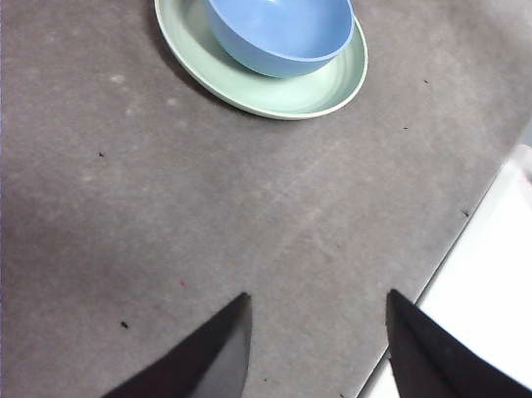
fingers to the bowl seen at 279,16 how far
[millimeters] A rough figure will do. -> 385 millimeters.
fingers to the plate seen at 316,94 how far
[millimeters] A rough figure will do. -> 329 millimeters.
